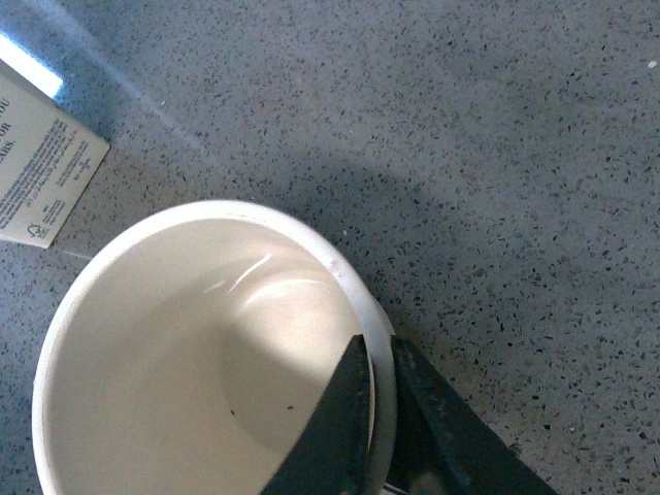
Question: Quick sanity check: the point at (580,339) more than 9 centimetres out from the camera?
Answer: yes

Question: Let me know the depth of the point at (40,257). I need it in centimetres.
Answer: 23.6 centimetres

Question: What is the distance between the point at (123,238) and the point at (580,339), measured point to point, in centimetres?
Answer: 16.9 centimetres

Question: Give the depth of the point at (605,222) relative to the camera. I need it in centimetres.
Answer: 17.1 centimetres

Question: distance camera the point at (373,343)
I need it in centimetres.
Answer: 9.0 centimetres

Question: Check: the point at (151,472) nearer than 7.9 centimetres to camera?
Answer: no

